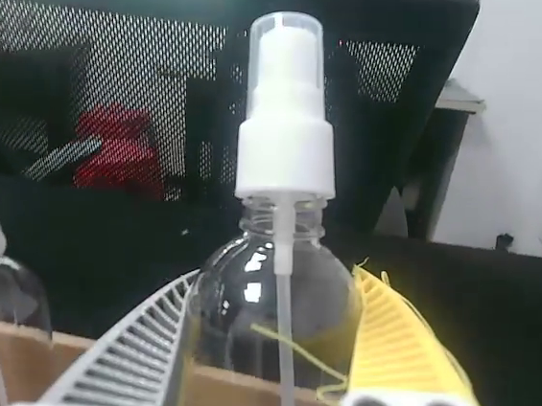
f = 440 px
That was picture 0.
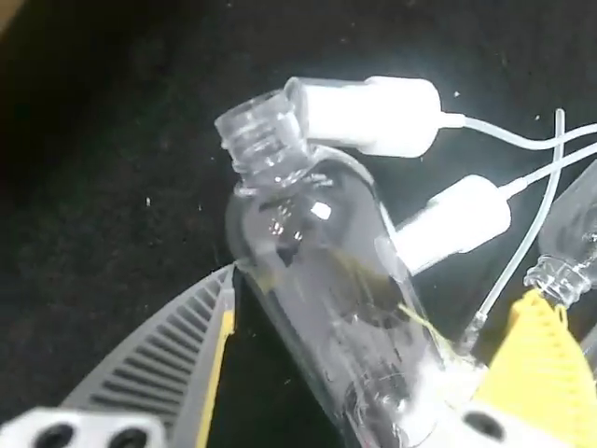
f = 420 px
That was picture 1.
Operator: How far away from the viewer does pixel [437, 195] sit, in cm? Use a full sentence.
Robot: Relative to the camera, pixel [437, 195] sits at a depth of 15.6cm.
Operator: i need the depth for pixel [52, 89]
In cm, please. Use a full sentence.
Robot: From where the picture was taken, pixel [52, 89] is about 11.0cm away.
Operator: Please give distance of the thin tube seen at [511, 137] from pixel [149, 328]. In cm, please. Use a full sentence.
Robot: As the crow flies, the thin tube seen at [511, 137] to pixel [149, 328] is 16.3cm.
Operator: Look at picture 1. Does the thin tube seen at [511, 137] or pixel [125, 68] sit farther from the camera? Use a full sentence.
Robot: Comparing how far the thin tube seen at [511, 137] and pixel [125, 68] are from the camera, the farther is the thin tube seen at [511, 137].
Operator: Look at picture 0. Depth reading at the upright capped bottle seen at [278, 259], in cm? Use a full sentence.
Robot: The upright capped bottle seen at [278, 259] appears at a camera distance of 10.2cm.
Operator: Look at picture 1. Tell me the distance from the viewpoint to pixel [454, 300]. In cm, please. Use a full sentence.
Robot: The distance between the lens and pixel [454, 300] is 18.4cm.
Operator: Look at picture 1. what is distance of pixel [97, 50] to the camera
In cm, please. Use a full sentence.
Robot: Seen from the camera, pixel [97, 50] lies at a depth of 11.3cm.
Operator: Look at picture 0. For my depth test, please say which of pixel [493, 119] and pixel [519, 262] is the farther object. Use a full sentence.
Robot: Of pixel [493, 119] and pixel [519, 262], the one sitting further away is pixel [493, 119].
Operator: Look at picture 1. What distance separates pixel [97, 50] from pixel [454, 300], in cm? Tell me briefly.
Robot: Straight-line distance, pixel [97, 50] to pixel [454, 300]: 16.3cm.
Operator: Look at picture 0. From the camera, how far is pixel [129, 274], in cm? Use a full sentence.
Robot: The camera sees pixel [129, 274] at a depth of 32.6cm.
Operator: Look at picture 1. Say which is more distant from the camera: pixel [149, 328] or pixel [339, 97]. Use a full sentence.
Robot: Of the two, pixel [149, 328] and pixel [339, 97], the farther is pixel [339, 97].
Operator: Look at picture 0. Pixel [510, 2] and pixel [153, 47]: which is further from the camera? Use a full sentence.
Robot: Seen from the camera, of pixel [510, 2] and pixel [153, 47] the further one is pixel [510, 2].
